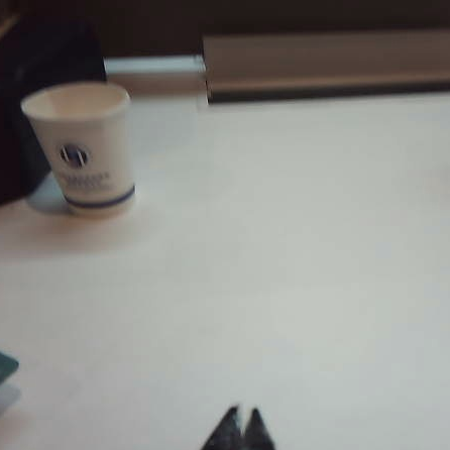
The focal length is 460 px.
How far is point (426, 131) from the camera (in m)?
0.512
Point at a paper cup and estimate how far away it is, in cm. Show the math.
Pixel: (95, 140)
Edges: (74, 82), (81, 214)
Span in pixels = sqrt((81 - 74)^2 + (214 - 82)^2) = 132 px
Physical span: about 10.3 cm
Distance = focal length * physical span / span in pixels = 460 * 10.3 / 132 = 35.9 cm
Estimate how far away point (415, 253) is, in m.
0.338
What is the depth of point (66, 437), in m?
0.222
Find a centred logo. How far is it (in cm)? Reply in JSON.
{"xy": [75, 155], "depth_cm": 33.0}
